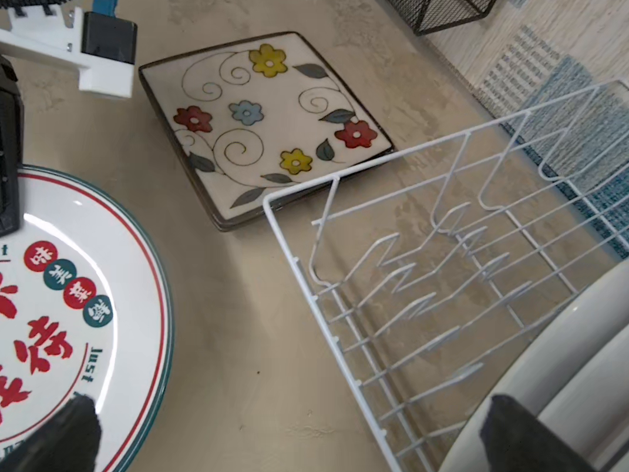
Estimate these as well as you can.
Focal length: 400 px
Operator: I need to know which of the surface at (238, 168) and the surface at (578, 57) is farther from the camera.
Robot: surface at (578, 57)
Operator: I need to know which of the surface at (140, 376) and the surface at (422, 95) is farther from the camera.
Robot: surface at (422, 95)
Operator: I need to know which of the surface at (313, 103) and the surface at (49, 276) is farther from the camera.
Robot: surface at (313, 103)
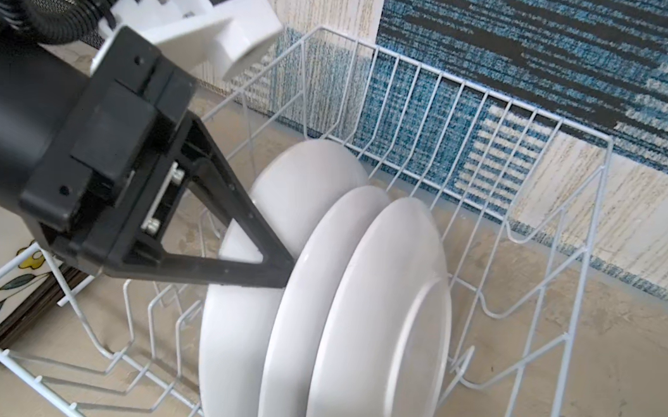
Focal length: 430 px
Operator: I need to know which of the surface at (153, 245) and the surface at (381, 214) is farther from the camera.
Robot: surface at (381, 214)
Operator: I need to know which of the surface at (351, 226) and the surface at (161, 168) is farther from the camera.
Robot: surface at (351, 226)
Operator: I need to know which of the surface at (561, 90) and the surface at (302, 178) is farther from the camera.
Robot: surface at (561, 90)
